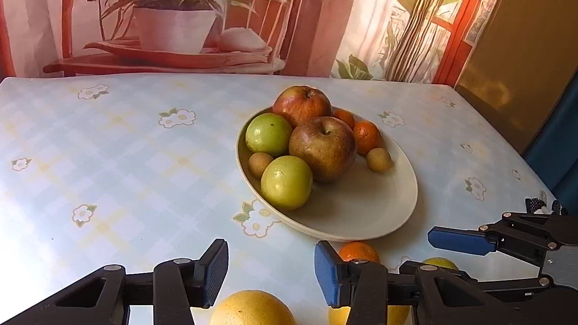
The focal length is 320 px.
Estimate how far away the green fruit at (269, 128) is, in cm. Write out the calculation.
Physical size ~ 4.1 cm
Edge pixels: (264, 152), (273, 113)
Size in the image = sqrt((273 - 264)**2 + (152 - 113)**2) = 40 px
Distance from the camera = focal length * physical size / size in the image = 320 * 4.1 / 40 = 32.8 cm
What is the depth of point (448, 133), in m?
0.463
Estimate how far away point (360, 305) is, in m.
0.075
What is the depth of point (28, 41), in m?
0.408
